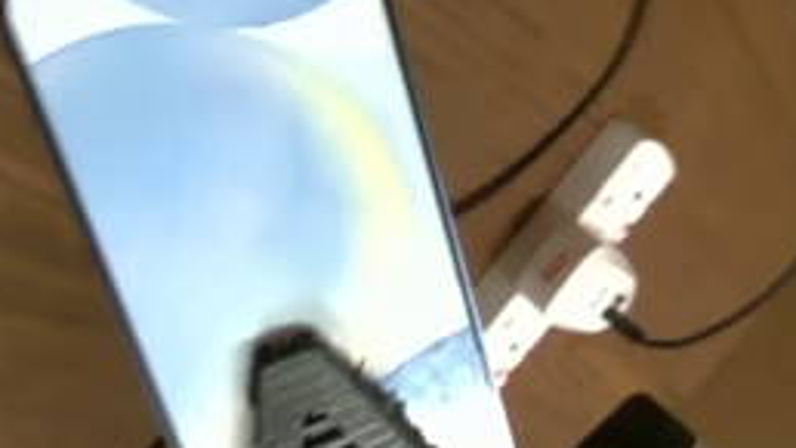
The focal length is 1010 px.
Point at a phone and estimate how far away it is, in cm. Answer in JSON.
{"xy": [208, 47], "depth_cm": 20.3}
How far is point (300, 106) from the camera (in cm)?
21.2
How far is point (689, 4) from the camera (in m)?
0.513
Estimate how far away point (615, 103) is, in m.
0.524
